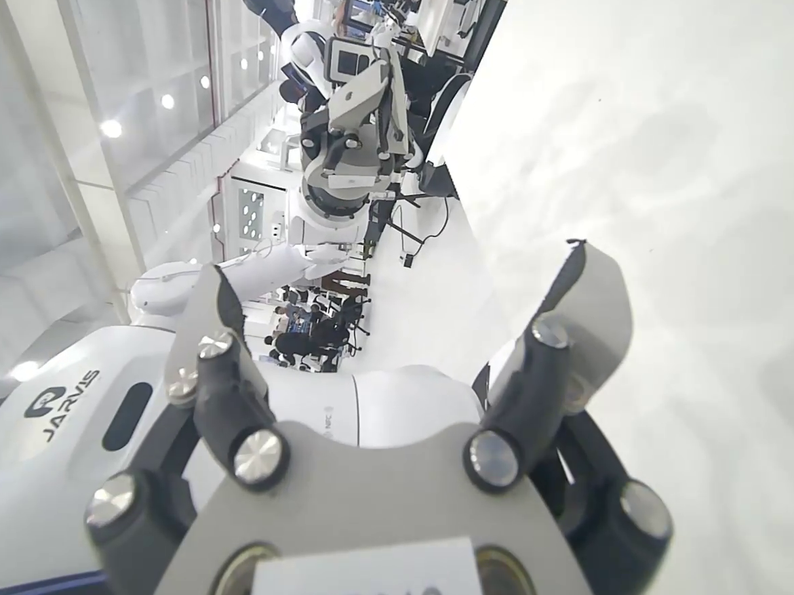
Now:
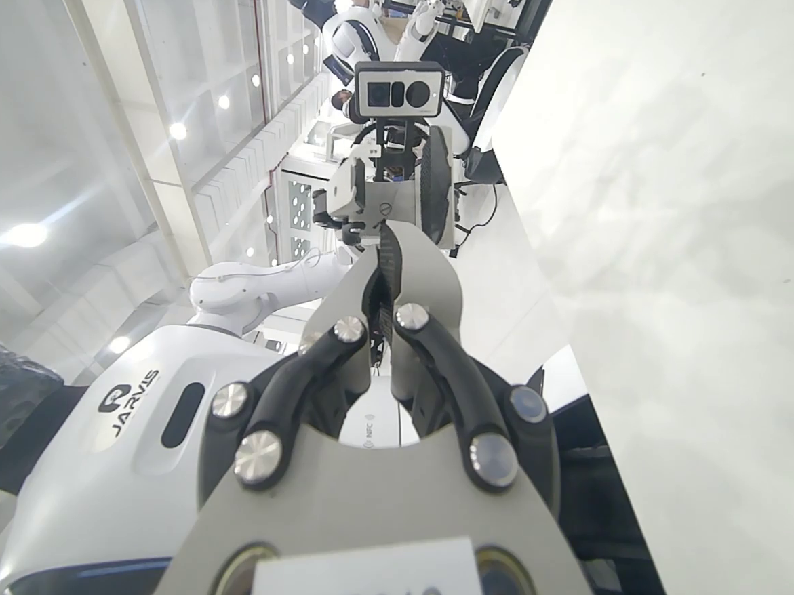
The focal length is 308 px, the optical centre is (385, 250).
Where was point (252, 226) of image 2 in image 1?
[196, 235]
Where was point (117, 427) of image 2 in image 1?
[49, 432]
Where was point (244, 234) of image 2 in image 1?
[186, 243]
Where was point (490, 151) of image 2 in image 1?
[442, 165]
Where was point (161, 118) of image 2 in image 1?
[91, 113]
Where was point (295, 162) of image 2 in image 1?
[246, 169]
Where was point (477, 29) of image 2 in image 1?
[429, 53]
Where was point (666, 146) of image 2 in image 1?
[583, 150]
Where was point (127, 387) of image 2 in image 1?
[61, 389]
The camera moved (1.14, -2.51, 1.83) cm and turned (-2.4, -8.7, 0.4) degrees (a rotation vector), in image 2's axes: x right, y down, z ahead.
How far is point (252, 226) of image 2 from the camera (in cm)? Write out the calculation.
In image 1: (196, 235)
Lens distortion: small
Without the rotation = (196, 235) rotated by (2.4, 8.7, -0.4) degrees = (255, 225)
Disparity in x = 255 - 252 = 3 px, too small to triangulate
Depth ≈ 548.9 cm
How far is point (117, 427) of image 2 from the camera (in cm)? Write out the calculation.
In image 1: (49, 432)
Lens distortion: too large to triangulate
Depth ≈ 31.9 cm
